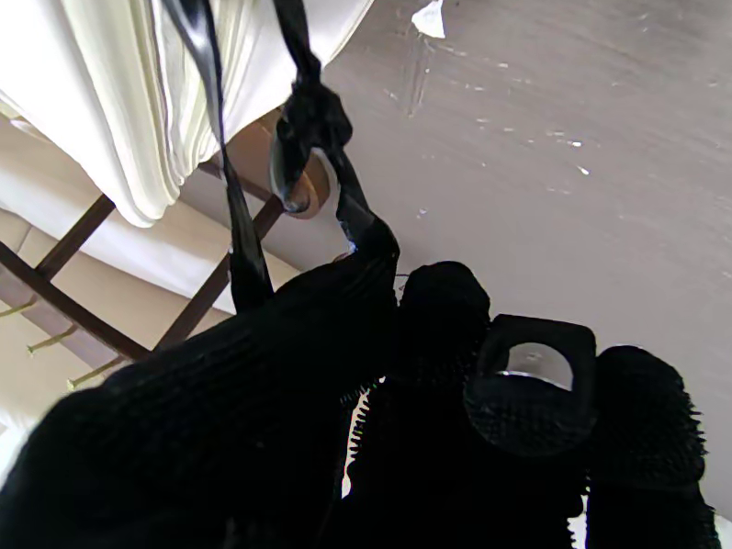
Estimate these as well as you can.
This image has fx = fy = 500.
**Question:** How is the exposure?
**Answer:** It is uneven, with the black foreground very dark and the white folds at the upper left very bright.

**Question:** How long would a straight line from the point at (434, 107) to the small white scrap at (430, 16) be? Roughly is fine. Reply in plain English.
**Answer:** A string stretched from the point at (434, 107) to the small white scrap at (430, 16) would measure 43 millimeters.

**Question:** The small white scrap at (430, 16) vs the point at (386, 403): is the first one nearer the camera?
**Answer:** nope

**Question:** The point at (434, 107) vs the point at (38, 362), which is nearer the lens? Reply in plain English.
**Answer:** Of the point at (434, 107) and the point at (38, 362), the shallower in depth is the point at (434, 107).

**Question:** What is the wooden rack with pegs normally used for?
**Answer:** A rack with pegs like this is normally used for hanging things up.

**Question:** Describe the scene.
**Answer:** A black, ribbed gripper or gloved hand fills the lower part of the view, with a shiny black strip knotted above it. Behind it is a plain grey-brown surface with a small white scrap near the top. On the left are white folded material, dark wooden bars and some thin pegs.

